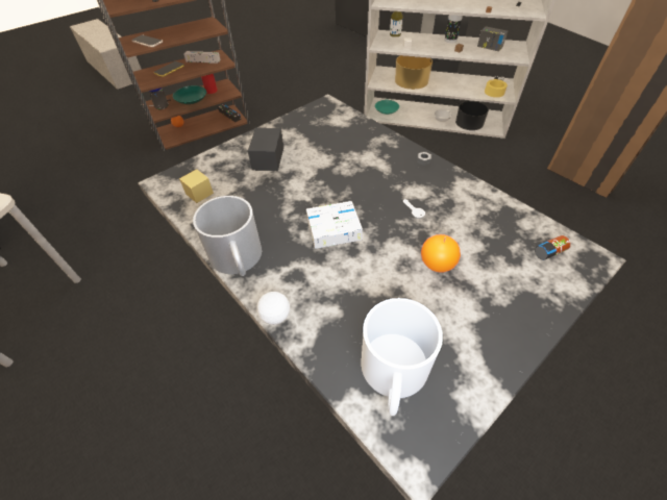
Input: whats closer to the camera the mug seen at [399, 345] or the block seen at [196, 185]
Output: the mug
Input: whats closer to the camera the ball seen at [273, 307] or the box seen at [266, 149]
Output: the ball
Input: whats closer to the camera the point at [416, 348] or the point at [64, 331]
Output: the point at [416, 348]
